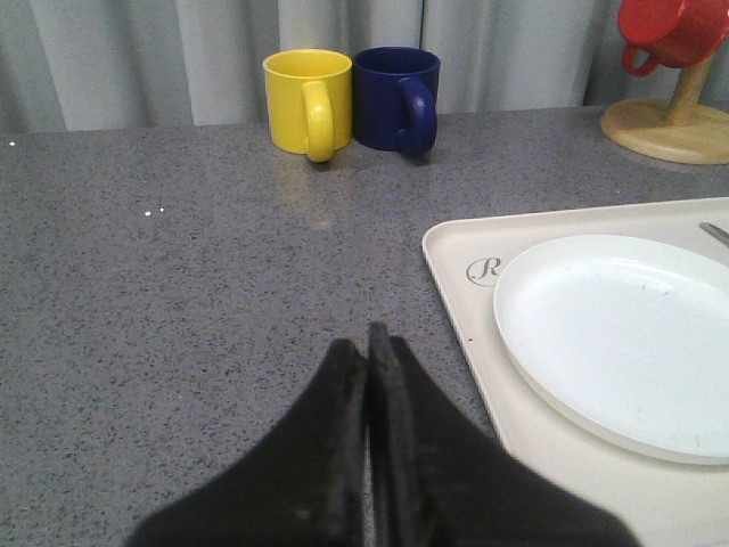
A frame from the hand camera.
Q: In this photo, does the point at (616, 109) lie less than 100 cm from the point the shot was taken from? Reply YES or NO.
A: YES
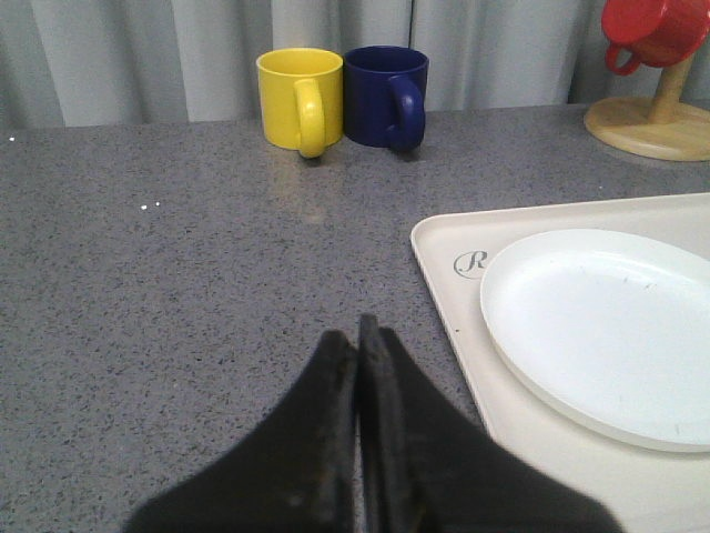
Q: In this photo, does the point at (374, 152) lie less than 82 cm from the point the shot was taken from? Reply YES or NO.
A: YES
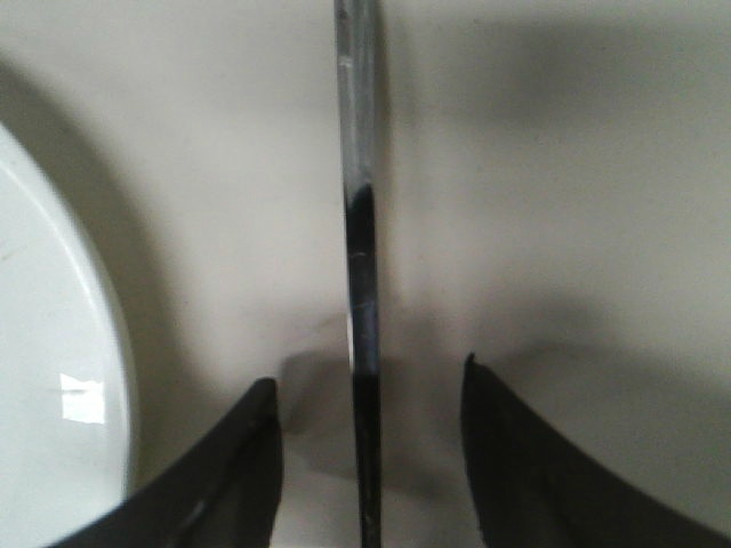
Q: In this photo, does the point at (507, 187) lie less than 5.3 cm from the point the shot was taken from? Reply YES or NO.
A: NO
